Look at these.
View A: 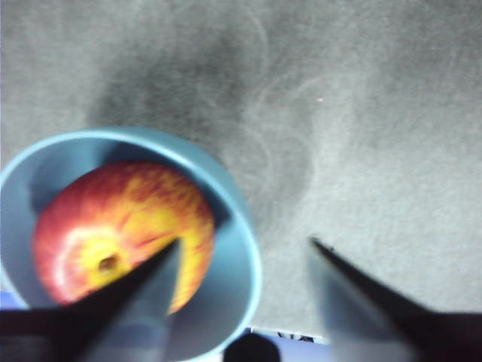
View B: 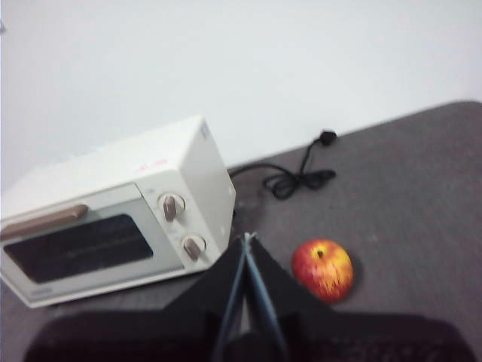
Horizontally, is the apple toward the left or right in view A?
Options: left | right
left

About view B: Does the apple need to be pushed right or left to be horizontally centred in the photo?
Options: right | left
left

